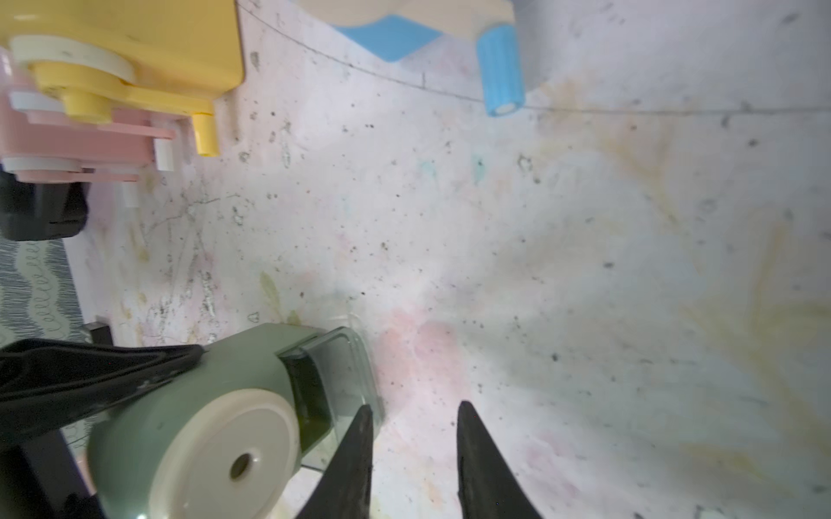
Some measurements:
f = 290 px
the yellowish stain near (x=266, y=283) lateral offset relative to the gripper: left 0.093 m
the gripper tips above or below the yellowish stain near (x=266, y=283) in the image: below
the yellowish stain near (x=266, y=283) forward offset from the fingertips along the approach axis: 0.095 m
